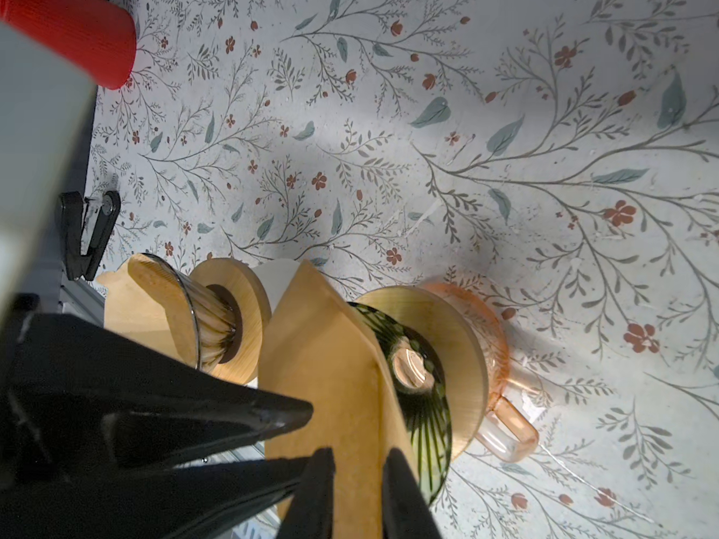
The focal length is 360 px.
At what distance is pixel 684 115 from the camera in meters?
0.217

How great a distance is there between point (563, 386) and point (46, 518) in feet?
0.914

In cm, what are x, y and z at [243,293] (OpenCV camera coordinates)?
(-8.9, 1.7, 27.6)

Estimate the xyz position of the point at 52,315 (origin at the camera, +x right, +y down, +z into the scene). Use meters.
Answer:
(-0.076, 0.011, 0.090)

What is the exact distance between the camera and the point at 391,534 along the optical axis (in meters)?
0.068

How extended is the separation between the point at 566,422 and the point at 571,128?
19.2 centimetres

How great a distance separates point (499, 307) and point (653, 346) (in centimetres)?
9.4

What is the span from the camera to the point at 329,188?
348 millimetres

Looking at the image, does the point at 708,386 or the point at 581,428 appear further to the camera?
the point at 581,428

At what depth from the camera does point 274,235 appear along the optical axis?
38.7 centimetres

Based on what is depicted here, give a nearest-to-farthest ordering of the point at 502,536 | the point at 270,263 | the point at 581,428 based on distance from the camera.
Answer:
the point at 581,428 < the point at 502,536 < the point at 270,263

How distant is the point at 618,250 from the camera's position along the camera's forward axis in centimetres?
23.7

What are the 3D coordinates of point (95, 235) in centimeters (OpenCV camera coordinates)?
(-40.3, -4.9, 55.2)

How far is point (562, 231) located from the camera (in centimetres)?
25.3

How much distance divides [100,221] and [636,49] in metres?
0.651

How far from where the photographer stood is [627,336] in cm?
23.7

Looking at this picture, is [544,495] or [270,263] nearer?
[544,495]

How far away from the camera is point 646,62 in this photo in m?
0.224

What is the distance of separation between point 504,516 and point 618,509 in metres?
0.077

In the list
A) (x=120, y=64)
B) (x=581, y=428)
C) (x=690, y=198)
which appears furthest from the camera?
(x=120, y=64)

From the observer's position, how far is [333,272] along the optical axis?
0.351m

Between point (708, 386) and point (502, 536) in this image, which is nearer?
point (708, 386)

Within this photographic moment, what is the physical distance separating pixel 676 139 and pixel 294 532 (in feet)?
0.924
